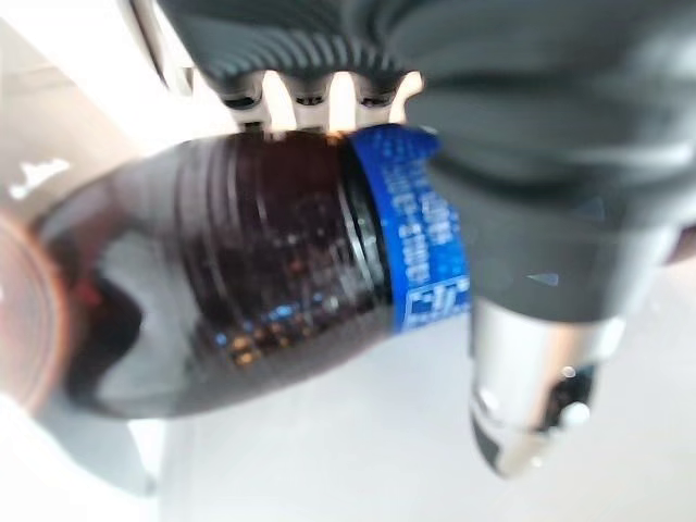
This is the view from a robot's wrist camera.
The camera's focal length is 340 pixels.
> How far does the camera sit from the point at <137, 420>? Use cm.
about 8.8 centimetres
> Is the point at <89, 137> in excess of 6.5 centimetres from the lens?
yes
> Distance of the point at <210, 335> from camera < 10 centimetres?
yes
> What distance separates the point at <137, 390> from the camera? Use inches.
about 3.1 inches
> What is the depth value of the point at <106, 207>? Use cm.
about 8.0 centimetres
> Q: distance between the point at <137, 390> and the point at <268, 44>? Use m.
about 0.082 metres
